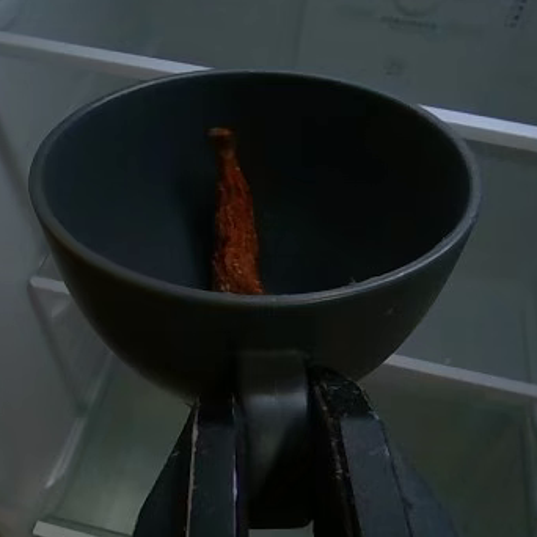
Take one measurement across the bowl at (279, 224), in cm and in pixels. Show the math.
Physical span: about 7.9 cm
Edge pixels: (52, 250), (479, 203)
Span in pixels = sqrt((479 - 52)^2 + (250 - 203)^2) = 430 px
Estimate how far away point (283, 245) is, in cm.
18.7
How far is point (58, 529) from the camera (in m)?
0.597
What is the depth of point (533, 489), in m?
0.571
